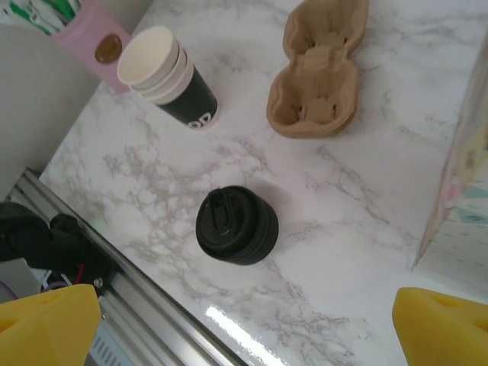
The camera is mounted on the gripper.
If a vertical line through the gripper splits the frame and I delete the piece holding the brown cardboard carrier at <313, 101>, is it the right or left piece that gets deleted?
right
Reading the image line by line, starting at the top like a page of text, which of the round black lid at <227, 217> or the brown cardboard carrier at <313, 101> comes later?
the round black lid
